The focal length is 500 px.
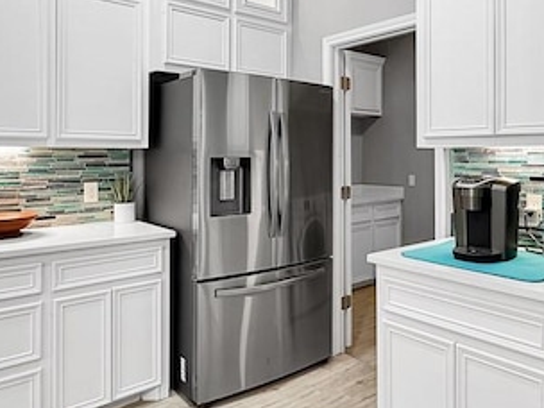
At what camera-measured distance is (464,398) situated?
6.05ft

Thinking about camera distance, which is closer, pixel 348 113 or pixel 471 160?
pixel 471 160

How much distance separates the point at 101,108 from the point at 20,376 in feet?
4.66

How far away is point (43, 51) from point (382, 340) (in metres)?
2.31

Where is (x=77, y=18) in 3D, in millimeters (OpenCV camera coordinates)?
(-1080, -1069, 2924)

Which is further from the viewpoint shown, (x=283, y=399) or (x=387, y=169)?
(x=387, y=169)

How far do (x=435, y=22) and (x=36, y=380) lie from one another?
2535 mm

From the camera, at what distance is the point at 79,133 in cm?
300

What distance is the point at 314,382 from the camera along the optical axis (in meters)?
3.22

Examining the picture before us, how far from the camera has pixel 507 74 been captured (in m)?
1.86

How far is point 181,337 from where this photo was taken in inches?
122

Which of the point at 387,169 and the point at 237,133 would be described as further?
the point at 387,169

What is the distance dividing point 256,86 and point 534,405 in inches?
83.8

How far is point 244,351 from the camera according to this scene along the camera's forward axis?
10.0 ft

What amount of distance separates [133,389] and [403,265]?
69.0 inches

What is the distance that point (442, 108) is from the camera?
83.9 inches

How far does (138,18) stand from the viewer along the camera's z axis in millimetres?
3118

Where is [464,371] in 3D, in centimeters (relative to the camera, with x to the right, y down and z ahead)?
(72, 61, 183)

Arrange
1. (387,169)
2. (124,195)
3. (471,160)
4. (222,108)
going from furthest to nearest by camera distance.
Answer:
(387,169)
(124,195)
(222,108)
(471,160)

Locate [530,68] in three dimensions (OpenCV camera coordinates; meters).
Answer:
(1.02, -0.53, 1.78)

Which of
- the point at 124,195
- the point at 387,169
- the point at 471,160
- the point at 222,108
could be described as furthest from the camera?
the point at 387,169

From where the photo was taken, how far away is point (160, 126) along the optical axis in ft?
10.5

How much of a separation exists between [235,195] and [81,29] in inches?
50.8
